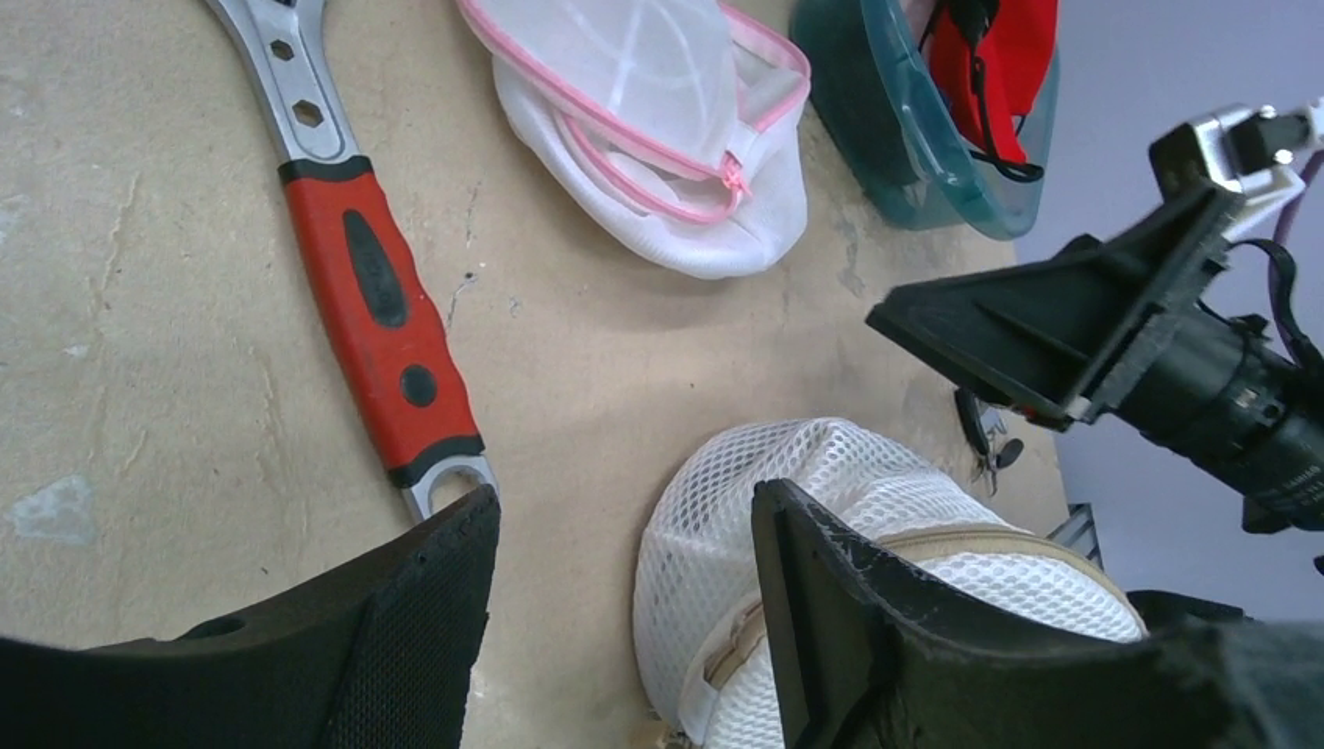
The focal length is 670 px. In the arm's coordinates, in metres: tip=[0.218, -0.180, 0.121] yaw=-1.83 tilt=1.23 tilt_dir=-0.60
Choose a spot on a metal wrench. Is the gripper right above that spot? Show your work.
Metal wrench: pixel (378, 311)
Spot straight below the gripper: (417, 516)
Error right in the picture ≈ -0.027 m
Error up in the picture ≈ 0.063 m
Picture right, in the arm's axes = (cos(yaw), sin(yaw)) = (cos(-1.83), sin(-1.83)) = (-0.256, -0.967)
Picture up, in the arm's axes = (-sin(yaw), cos(yaw)) = (0.967, -0.256)
Move = error right × picture right + error up × picture up = -0.027 × (-0.256, -0.967) + 0.063 × (0.967, -0.256) = (0.068, 0.010) m
Goal = tip + move = (0.218, -0.180) + (0.068, 0.010) = (0.286, -0.170) m
Distance to move = √(0.068² + 0.010²) = 0.069 m
Lined up (within 0.02 m)? 0.069 ≥ 0.02, so no
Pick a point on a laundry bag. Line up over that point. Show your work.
Laundry bag: pixel (650, 86)
Spot straight below the gripper: (417, 516)
Error right in the picture ≈ 0.058 m
Error up in the picture ≈ 0.175 m
Picture right, in the arm's axes = (cos(yaw), sin(yaw)) = (cos(-1.83), sin(-1.83)) = (-0.256, -0.967)
Picture up, in the arm's axes = (-sin(yaw), cos(yaw)) = (0.967, -0.256)
Move = error right × picture right + error up × picture up = 0.058 × (-0.256, -0.967) + 0.175 × (0.967, -0.256) = (0.154, -0.101) m
Goal = tip + move = (0.218, -0.180) + (0.154, -0.101) = (0.372, -0.281) m
Distance to move = √(0.154² + (-0.101)²) = 0.184 m
Lined up already (within 0.02 m)? 0.184 ≥ 0.02, so no
